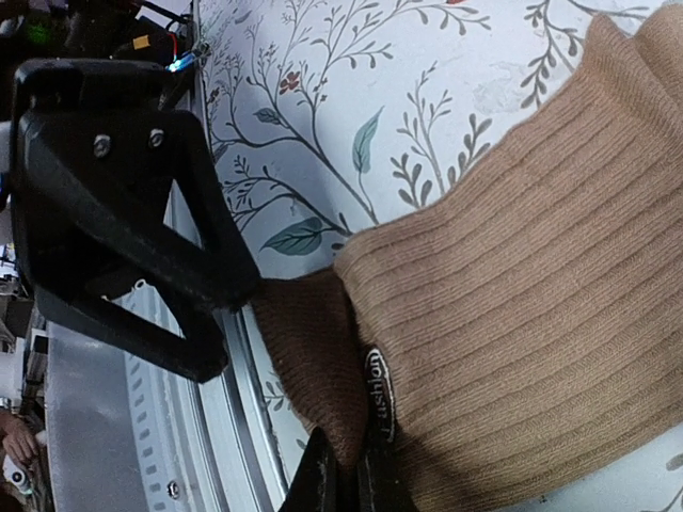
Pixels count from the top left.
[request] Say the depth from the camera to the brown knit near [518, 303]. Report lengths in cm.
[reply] 8.0 cm
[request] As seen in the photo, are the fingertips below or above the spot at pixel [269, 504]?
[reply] above
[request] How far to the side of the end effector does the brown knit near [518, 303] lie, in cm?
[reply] 4.0 cm right
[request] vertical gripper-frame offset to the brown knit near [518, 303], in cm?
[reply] 4.2 cm up
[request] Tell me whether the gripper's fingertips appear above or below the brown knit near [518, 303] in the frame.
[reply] below
